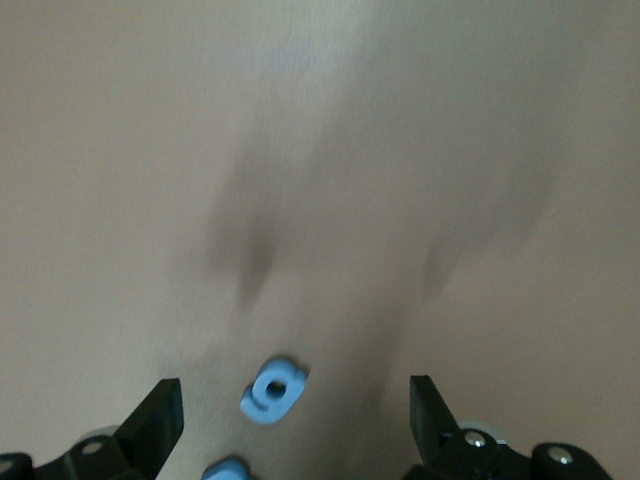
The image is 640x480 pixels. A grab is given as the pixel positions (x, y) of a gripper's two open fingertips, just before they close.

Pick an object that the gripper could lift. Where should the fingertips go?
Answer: [[236, 367], [308, 411]]

